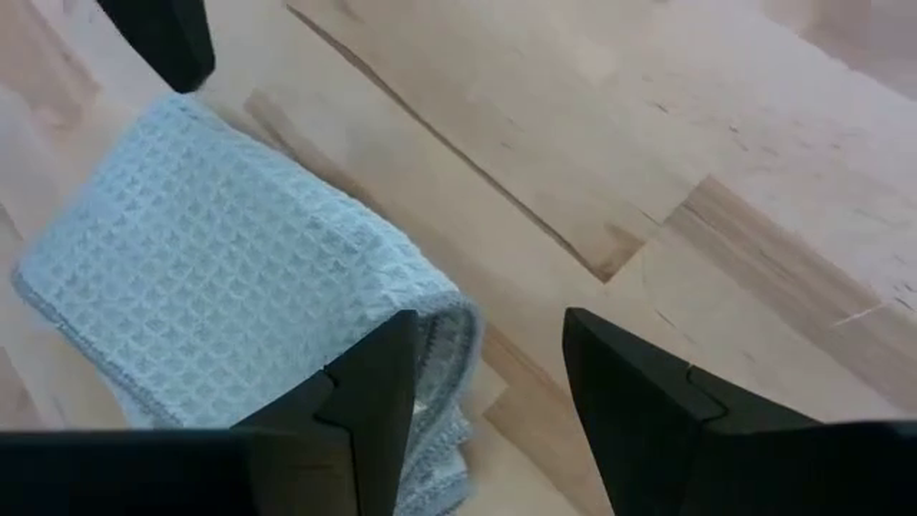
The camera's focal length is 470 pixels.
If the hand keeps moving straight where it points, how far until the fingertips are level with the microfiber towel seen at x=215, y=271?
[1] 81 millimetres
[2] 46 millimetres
[2] 46 millimetres

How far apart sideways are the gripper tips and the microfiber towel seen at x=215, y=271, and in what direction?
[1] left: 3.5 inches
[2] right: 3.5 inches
[1] left: 3.5 inches

